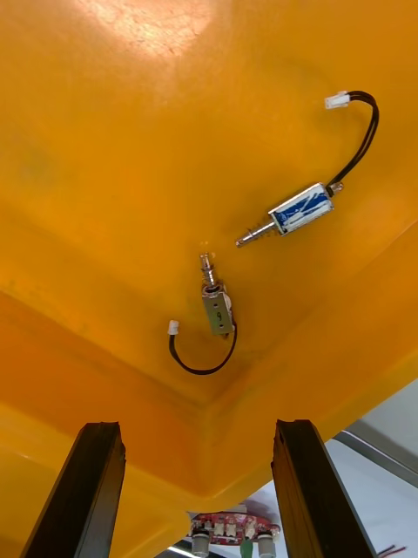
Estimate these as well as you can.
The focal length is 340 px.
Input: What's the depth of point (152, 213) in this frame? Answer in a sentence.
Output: Relative to the camera, point (152, 213) sits at a depth of 19.0 centimetres.
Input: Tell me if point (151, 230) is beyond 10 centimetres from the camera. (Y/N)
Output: Y
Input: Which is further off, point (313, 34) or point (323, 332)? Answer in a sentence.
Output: Of point (313, 34) and point (323, 332), the more remote from the camera is point (323, 332).
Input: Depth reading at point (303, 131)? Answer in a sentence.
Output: The camera's distance to point (303, 131) comes out to 17.2 centimetres.
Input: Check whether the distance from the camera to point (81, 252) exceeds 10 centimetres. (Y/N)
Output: Y
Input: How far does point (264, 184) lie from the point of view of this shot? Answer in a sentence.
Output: Seen from the camera, point (264, 184) lies at a depth of 18.4 centimetres.
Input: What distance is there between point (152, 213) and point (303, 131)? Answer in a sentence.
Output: Point (152, 213) and point (303, 131) sit about 8.9 centimetres from each other.
